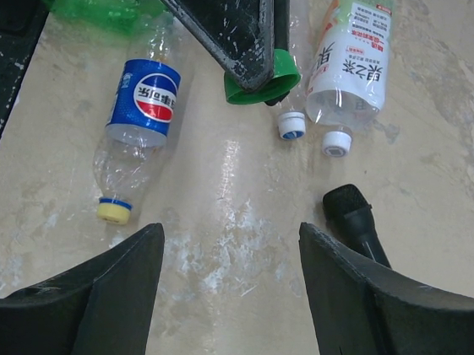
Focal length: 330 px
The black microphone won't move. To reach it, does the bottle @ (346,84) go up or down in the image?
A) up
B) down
B
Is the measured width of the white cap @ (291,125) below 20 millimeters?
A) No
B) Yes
A
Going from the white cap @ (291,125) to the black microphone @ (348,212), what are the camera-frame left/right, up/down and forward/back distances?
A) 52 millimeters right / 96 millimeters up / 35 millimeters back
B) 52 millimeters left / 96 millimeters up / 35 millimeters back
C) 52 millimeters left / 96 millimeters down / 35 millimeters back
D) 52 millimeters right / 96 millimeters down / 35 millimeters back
D
